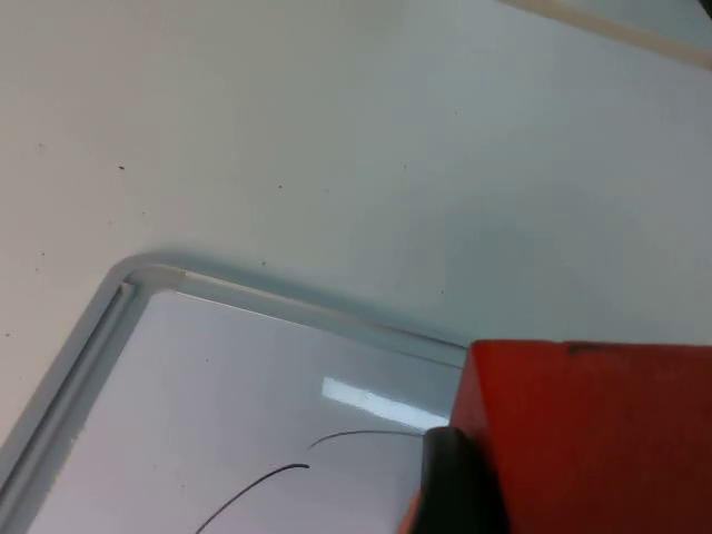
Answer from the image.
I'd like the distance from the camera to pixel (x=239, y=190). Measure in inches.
About 12.9in.

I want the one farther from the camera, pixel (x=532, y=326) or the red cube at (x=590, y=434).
Pixel (x=532, y=326) is further away.

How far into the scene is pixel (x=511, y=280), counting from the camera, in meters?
Approximately 0.322m.

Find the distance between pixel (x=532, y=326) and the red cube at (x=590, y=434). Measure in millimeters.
Looks like 196mm.

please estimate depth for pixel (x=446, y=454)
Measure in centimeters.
Around 10.1cm.

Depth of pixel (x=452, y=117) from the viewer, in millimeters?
432mm.

